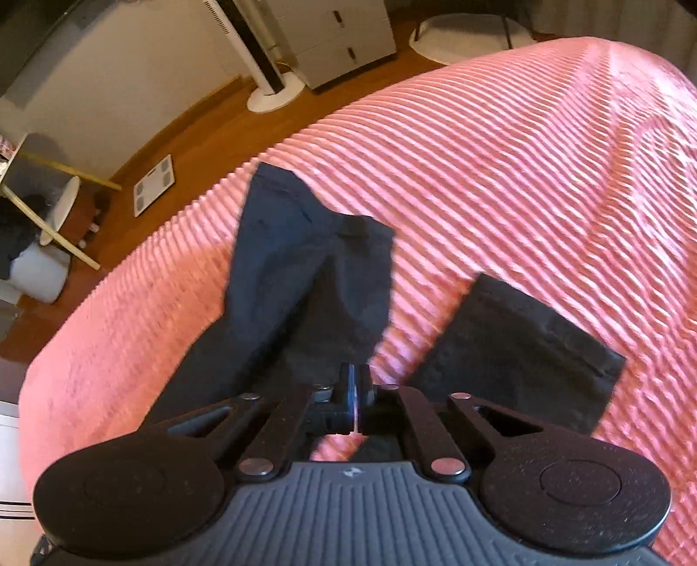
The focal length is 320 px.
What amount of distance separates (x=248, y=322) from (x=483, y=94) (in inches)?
14.38

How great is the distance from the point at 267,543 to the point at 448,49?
1.498m

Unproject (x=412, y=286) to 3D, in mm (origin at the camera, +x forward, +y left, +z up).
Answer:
(270, -48, 9)

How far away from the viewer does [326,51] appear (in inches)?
38.78

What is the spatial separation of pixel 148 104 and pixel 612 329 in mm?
1827

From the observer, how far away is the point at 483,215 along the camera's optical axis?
276 millimetres

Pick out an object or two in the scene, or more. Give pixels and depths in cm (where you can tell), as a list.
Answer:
- bedspread (500, 173): 28.3 cm
- small side table (64, 210)
- bathroom scale (155, 185): 127.2 cm

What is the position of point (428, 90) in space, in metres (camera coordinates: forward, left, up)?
(0.345, -0.091, 0.259)

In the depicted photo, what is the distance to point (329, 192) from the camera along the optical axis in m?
0.322

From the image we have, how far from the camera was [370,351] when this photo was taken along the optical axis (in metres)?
0.261

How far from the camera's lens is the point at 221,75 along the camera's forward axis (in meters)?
1.233

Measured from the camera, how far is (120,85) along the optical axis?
0.986 meters

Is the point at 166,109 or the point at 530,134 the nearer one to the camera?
the point at 530,134

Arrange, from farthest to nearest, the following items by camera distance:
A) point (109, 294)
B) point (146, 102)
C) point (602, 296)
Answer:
point (146, 102) → point (109, 294) → point (602, 296)

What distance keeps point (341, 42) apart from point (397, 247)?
114.6cm

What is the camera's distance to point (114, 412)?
306 mm

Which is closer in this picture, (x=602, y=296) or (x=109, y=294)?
(x=602, y=296)

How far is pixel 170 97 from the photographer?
47.10 inches
